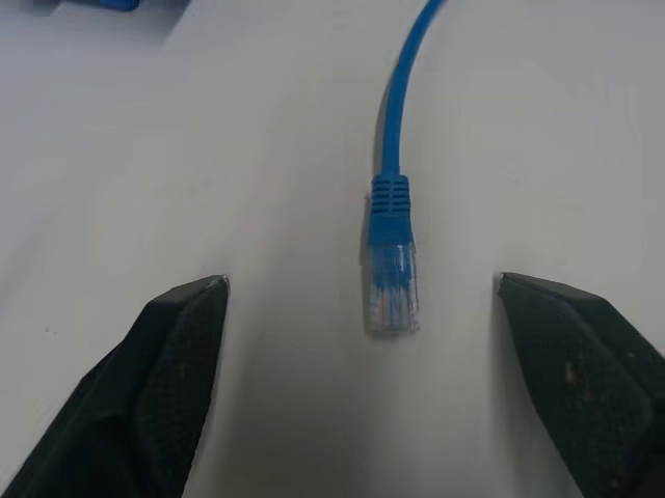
<question>Tell me the distance from the viewpoint to point <415, 391>. Measure in cm. Round it. Number only.</question>
<answer>9</answer>
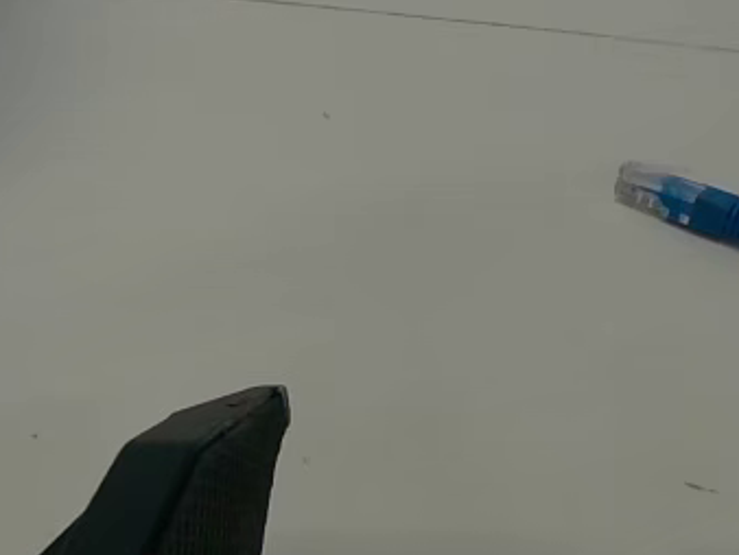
<question>Tell me the distance from the viewpoint to point <182, 479>. Measure in cm. Round it. Number only.</question>
<answer>7</answer>
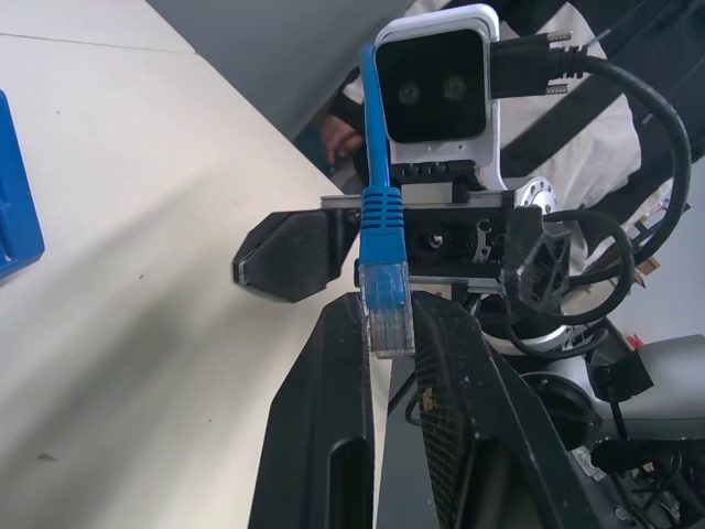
<question>Tell me the distance from the viewpoint to point <80, 487>. Measure in cm. Round it. Number only.</question>
<answer>16</answer>
